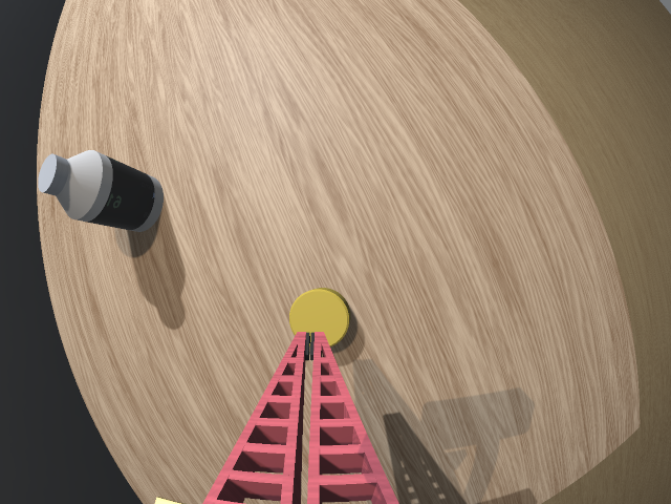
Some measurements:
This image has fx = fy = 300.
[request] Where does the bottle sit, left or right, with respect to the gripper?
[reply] Compared with the jaws, the bottle is off to the left.
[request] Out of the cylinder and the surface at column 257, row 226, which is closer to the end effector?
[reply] Comparing the cylinder with the surface at column 257, row 226, the fingertips are nearer to the cylinder.
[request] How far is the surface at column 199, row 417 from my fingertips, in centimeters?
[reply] The gap between the jaw tips and the surface at column 199, row 417 is about 20.3 centimeters.
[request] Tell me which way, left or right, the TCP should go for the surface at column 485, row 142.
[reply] With the gripper as reference, the surface at column 485, row 142 sits to the right.
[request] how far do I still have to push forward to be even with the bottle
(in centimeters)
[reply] Depth-wise, along the approach, the bottle lies in front of the fingers by 8.1 centimeters.
